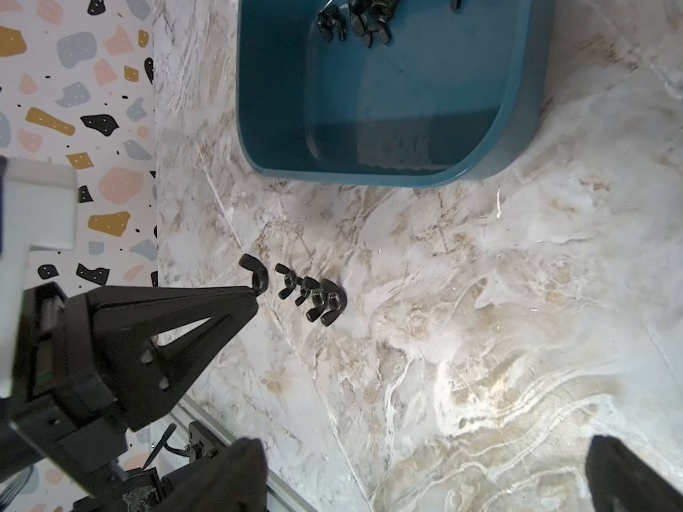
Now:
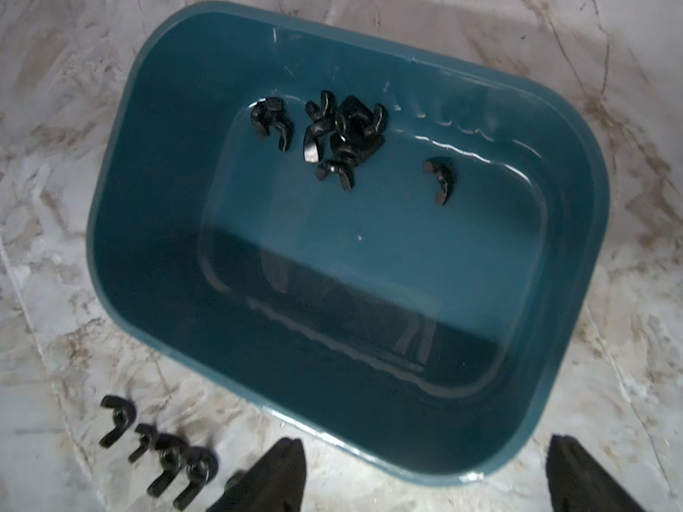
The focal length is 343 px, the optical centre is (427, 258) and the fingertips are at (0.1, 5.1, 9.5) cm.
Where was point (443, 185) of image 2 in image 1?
out of view
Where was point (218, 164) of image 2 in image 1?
[307, 74]
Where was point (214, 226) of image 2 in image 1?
[312, 123]
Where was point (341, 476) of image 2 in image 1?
[425, 277]
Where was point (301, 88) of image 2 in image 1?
out of view
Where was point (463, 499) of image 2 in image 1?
[525, 261]
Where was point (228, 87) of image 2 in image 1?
[299, 8]
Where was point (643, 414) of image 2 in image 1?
out of view
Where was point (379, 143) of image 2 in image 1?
out of view
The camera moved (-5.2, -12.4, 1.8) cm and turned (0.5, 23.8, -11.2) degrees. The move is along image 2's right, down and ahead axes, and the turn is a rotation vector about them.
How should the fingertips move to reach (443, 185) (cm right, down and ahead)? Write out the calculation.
Match in image 1: out of view, so can't triangulate
Estimated depth ≈ 20.0 cm
Right of the camera ≈ 0.9 cm
Down from the camera ≈ -4.0 cm
From the fingertips = (right, down, depth) − fingertips = (0.9, -4.0, 20.0) − (0.1, 5.1, 9.5) = (0.8, -9.1, 10.5) cm
Would closing now pinch that exact spot? no
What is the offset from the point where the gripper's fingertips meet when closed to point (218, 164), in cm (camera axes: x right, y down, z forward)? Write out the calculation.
Match in image 1: (307, 74)
Lens distortion: small
Corrected for the turn = (307, 74) rotated by (-0.5, -23.8, 11.2) degrees = (164, -9)
Shift in y = -9 − 164 = -173 px
Pixels from centre = -9 − 258 = -267 px
Depth = (focal length × move down − pixels from centre × move ahead) / shift = (343 × (-12.4) − (-267) × 1.8) / (-173) = (-4253.2 − (-480.6)) / (-173) = -3772.6 / (-173) = 21.8 cm
Right of the camera ≈ -13.3 cm
Down from the camera ≈ -5.6 cm
From the fingertips = (right, down, depth) − fingertips = (-13.3, -5.6, 21.8) − (0.1, 5.1, 9.5) = (-13.4, -10.7, 12.3) cm
Would closing now pinch that exact spot? no
